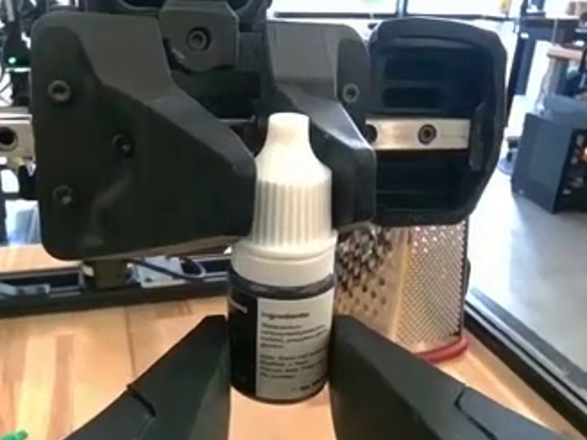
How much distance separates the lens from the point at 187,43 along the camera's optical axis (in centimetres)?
16.1

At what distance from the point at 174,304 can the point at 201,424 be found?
0.589 m

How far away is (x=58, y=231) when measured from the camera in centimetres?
13.5

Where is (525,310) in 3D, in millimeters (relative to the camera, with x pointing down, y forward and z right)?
(356, 2365, 900)

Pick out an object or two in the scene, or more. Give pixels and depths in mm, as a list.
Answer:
- small dropper bottle (283,294): 92 mm

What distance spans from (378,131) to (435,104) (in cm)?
2.5

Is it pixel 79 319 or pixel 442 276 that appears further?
pixel 79 319

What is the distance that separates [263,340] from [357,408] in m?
0.018

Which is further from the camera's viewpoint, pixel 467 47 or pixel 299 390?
pixel 467 47

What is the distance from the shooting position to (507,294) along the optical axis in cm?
246.9

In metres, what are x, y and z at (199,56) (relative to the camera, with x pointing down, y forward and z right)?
(-0.045, 0.162, -0.026)

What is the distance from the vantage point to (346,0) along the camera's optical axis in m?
4.147

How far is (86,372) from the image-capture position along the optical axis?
51.7 centimetres

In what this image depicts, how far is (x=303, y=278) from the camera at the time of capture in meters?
0.092

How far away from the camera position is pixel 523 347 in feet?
1.891

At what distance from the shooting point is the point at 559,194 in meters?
3.335

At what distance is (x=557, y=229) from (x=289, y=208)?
11.063 ft

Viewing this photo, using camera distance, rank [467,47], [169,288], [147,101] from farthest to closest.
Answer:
[169,288] > [467,47] > [147,101]
